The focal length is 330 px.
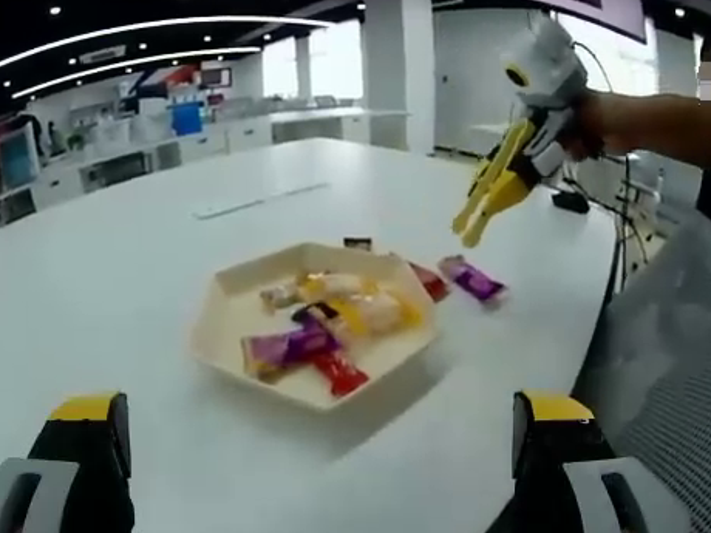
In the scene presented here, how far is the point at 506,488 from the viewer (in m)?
0.15

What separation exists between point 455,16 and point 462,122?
178.2cm

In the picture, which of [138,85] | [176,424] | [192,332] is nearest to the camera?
[176,424]

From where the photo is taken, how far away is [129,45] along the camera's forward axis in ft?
12.75

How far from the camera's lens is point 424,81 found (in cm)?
386.3

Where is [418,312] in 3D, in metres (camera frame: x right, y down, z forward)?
(0.056, 0.041, 0.286)

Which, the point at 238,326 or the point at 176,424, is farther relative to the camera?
the point at 238,326

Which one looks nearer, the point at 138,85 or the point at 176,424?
the point at 176,424

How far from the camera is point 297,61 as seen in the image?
5.30 m

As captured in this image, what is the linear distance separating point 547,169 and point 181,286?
0.41m

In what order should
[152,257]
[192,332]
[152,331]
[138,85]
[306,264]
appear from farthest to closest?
[138,85], [152,257], [306,264], [152,331], [192,332]

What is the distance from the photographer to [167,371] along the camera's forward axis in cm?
23.3

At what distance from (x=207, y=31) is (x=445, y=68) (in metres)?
4.45

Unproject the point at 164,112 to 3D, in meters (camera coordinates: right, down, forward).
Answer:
(-1.431, -1.188, 1.984)

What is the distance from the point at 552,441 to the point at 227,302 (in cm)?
30.1

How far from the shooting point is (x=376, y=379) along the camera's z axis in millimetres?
217

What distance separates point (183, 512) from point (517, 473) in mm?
180

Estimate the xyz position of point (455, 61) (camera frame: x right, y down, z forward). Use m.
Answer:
(1.619, -3.092, 4.127)

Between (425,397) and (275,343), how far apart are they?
4.72 inches

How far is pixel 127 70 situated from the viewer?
4.48 metres

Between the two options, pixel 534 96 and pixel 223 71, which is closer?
pixel 534 96

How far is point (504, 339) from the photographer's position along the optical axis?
278 mm

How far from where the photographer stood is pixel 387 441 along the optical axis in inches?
7.64
